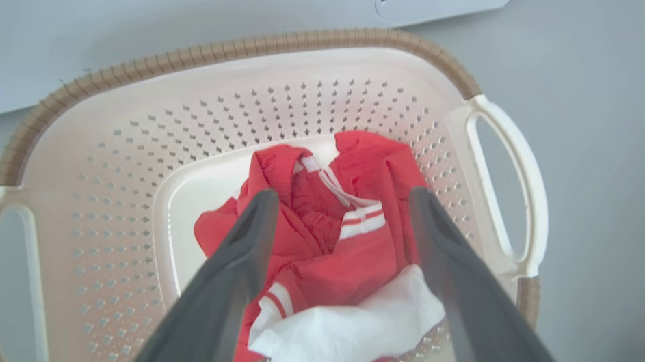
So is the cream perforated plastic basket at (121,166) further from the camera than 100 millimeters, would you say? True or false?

true

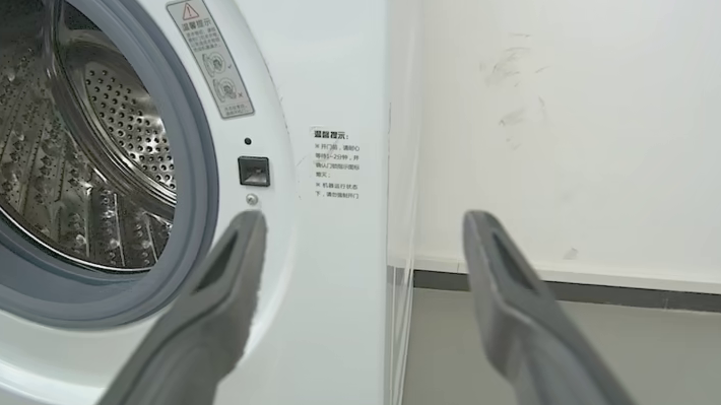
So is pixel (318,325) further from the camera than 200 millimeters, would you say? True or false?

true

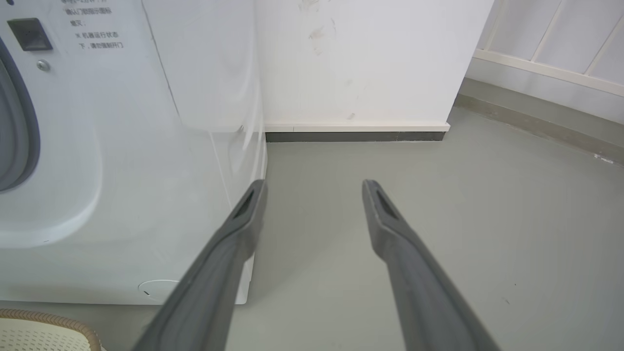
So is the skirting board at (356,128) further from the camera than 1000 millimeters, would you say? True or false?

false

